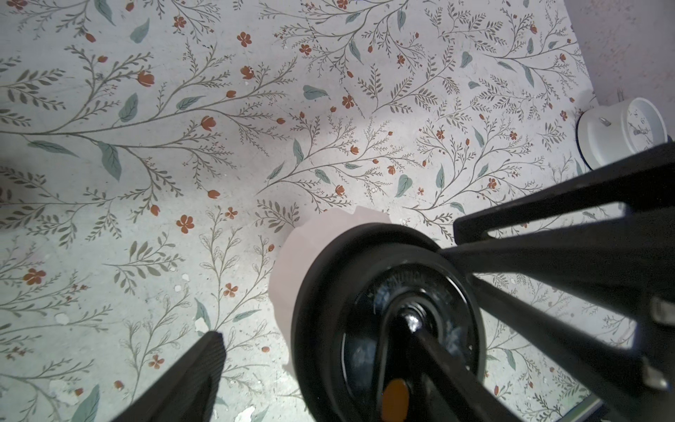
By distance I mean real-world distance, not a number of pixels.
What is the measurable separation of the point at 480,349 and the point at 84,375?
30.9cm

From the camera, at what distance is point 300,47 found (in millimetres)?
283

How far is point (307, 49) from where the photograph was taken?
285 mm

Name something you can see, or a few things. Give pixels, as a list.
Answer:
- black lid (321, 292)
- leak-proof paper (303, 251)

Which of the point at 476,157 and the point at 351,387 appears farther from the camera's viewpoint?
the point at 476,157

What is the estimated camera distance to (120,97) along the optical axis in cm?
23.5

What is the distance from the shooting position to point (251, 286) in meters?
0.245

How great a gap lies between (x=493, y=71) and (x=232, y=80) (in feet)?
1.202

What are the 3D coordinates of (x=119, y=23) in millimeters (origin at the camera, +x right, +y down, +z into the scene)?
(-206, -179, 241)

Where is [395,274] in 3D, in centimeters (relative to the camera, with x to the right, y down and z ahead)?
(2.7, 2.3, 8.7)

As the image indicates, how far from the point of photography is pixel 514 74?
35.6 centimetres

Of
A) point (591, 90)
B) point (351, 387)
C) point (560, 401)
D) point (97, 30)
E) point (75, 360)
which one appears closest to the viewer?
point (351, 387)

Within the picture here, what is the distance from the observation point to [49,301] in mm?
208

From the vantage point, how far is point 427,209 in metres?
0.301

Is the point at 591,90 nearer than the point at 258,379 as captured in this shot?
No

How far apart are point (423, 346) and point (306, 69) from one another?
29.0cm

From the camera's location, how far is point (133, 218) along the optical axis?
0.228 m
